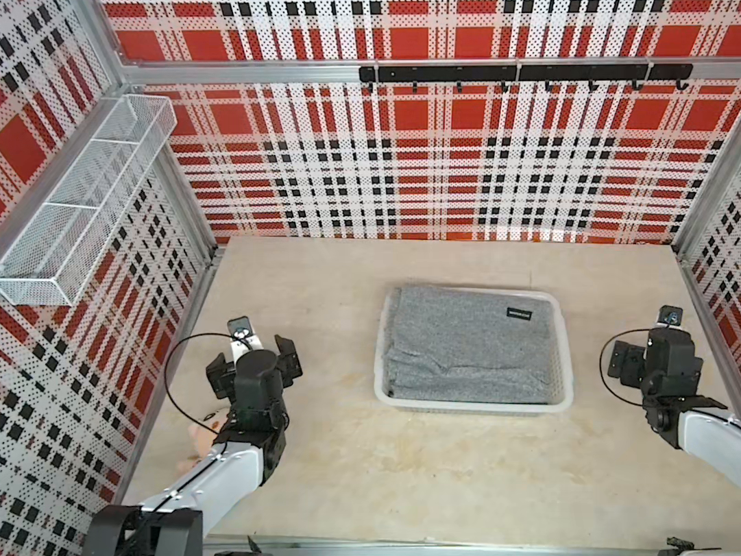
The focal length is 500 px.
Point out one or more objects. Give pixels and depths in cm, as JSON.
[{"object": "white wire mesh shelf", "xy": [53, 260], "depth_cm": 70.1}, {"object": "black hook rail", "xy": [413, 75], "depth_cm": 90.6}]
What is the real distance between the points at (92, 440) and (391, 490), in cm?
51.5
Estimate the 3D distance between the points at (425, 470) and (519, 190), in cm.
66.8
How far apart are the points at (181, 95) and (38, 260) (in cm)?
44.0
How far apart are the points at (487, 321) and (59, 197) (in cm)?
71.6
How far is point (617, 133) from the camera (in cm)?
104.8
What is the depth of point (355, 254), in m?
1.217
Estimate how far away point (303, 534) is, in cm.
83.0
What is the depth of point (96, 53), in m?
0.865
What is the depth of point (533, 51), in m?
0.906
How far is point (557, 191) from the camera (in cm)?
118.3
